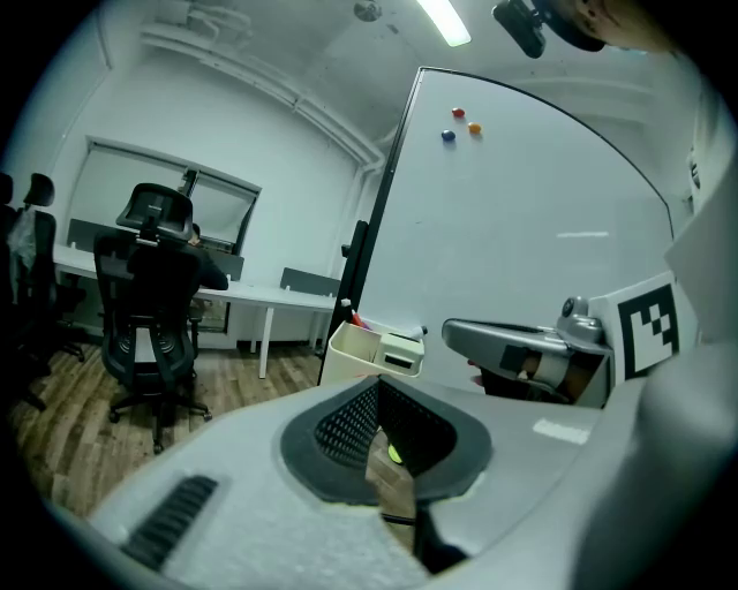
[INFO] true distance the spot at pixel (257, 174) to the spot at pixel (339, 205): 3.7ft
[INFO] nearest pick (the spot at pixel (283, 371), the eraser seen at (403, 356)): The eraser seen at (403, 356)
[INFO] the spot at pixel (435, 376) distance from viewpoint: 0.9ft
[INFO] depth at the spot at pixel (257, 174): 4.8ft
